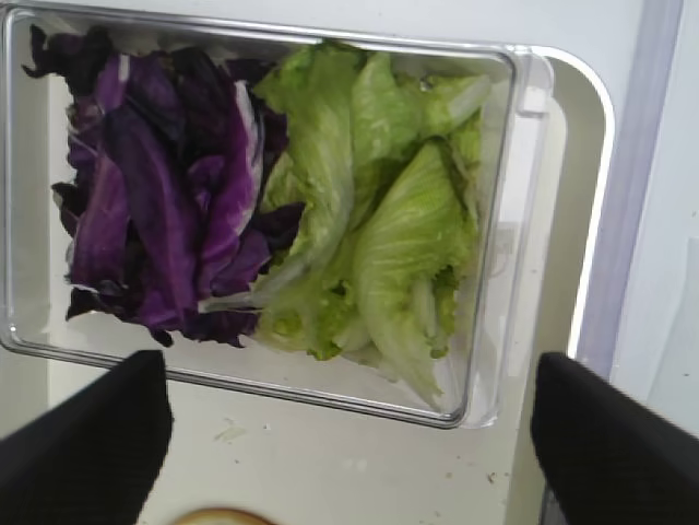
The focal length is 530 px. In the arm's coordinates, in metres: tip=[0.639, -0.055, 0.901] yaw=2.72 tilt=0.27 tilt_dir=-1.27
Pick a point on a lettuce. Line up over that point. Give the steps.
Lettuce: pixel (381, 218)
Spot straight below the gripper: (389, 296)
Gap right in the image ≈ -0.002 m
Gap up in the image ≈ 0.030 m
Image right, in the arm's axes = (cos(yaw), sin(yaw)) = (cos(2.72), sin(2.72)) = (-0.912, 0.409)
Image up, in the arm's axes = (-sin(yaw), cos(yaw)) = (-0.409, -0.912)
Move = gap right * image right + gap up * image up = -0.002 * (-0.912, 0.409) + 0.030 * (-0.409, -0.912) = (-0.010, -0.028) m
New position = tip + move = (0.639, -0.055) + (-0.010, -0.028) = (0.629, -0.083) m
Distance to move = sqrt((-0.010)^2 + (-0.028)^2) = 0.030 m
Lined up already (within 0.02 m)? 0.030 >= 0.02, so no
